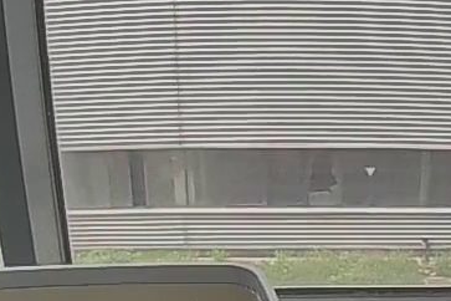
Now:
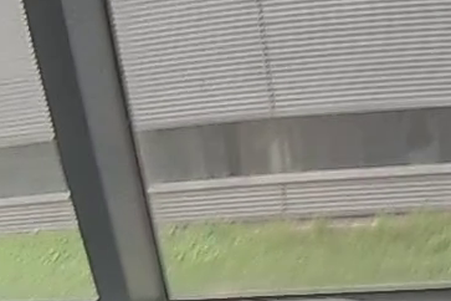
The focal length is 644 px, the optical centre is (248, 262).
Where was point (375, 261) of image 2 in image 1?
[270, 263]
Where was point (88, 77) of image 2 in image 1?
[17, 67]
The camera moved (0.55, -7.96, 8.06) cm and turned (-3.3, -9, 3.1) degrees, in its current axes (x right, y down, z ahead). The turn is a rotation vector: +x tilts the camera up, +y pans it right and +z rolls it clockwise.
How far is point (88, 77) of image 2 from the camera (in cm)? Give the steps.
Match in image 1: (17, 67)
Lens distortion: too large to triangulate
Estimated depth ≈ 96.0 cm
